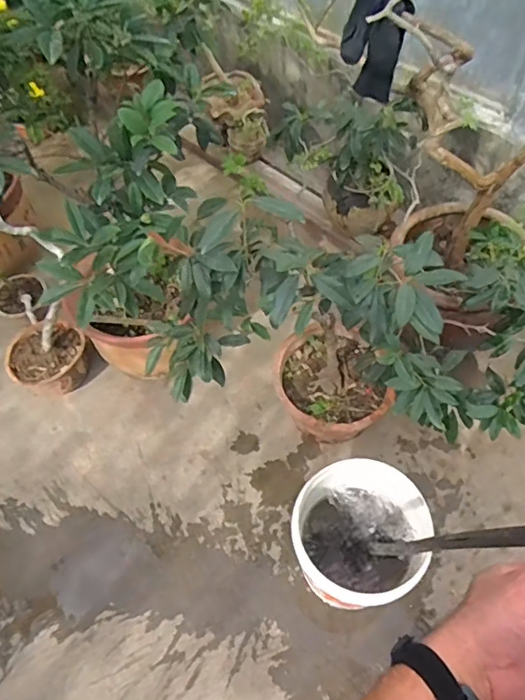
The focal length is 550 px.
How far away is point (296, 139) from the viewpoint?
1.295m

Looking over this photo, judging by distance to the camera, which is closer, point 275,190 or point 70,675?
point 70,675

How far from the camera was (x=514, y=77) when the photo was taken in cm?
154.4

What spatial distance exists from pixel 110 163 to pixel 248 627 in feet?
3.674

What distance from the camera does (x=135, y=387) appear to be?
1.771m

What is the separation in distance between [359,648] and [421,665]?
1.097 meters

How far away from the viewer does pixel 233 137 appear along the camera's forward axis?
1880 millimetres

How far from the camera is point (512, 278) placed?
110.1 cm

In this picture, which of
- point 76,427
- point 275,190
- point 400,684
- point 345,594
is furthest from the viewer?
point 275,190

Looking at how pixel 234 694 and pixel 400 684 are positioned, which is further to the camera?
pixel 234 694

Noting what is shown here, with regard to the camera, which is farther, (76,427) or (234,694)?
(76,427)

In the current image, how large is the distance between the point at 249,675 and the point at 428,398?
0.812m

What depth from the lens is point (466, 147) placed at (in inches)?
70.88

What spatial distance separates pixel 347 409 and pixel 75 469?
2.692 ft

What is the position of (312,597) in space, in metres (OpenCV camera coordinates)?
(0.130, 0.639, 1.417)

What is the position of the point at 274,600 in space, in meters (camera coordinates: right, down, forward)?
(0.032, 0.640, 1.408)

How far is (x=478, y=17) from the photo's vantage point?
1.528m

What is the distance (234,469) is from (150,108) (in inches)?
40.76

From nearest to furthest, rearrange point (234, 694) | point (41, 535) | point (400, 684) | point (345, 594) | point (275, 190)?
point (400, 684) < point (345, 594) < point (234, 694) < point (41, 535) < point (275, 190)

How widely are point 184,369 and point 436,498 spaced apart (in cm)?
89.2

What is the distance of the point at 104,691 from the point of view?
1314 millimetres

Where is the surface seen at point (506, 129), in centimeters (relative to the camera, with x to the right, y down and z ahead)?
(74.4, -67.2, 165.1)

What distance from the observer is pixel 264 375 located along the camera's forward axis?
171.9cm
